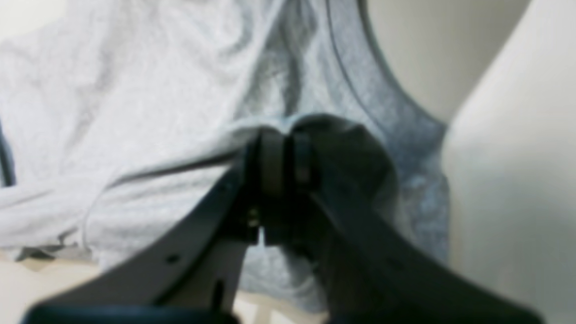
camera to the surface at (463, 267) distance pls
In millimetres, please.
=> About 148 millimetres
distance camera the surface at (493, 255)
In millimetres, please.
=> About 144 millimetres
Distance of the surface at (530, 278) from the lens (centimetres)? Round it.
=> About 14 centimetres
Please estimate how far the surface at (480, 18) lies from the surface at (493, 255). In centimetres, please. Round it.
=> About 14 centimetres
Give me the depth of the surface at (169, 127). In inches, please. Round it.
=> About 9 inches
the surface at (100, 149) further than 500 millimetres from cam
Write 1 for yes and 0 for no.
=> 0
